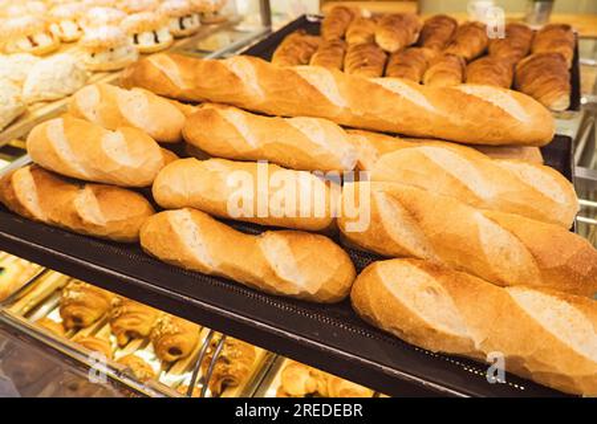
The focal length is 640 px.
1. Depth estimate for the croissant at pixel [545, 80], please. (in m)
0.807 metres.
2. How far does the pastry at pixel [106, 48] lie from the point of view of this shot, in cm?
93.7 centimetres.
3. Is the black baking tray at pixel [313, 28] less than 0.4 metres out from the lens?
Nope.
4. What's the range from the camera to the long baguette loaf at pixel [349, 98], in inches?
28.3 inches.
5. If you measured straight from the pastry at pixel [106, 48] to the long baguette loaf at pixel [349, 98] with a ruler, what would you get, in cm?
41.6 centimetres.
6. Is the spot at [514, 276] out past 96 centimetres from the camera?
Nope.
